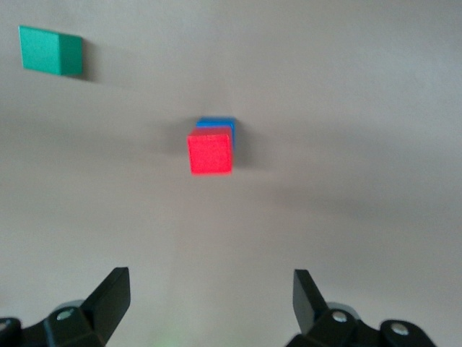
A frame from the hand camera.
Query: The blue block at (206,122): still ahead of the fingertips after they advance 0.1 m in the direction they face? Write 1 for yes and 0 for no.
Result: 1
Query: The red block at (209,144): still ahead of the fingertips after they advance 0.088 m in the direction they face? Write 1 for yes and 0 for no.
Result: 1
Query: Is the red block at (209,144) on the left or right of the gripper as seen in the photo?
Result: Left
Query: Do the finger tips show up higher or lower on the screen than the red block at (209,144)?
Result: Lower
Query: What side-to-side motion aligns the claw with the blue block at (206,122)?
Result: 23 mm left
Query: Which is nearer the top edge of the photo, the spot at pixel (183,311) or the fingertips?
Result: The fingertips
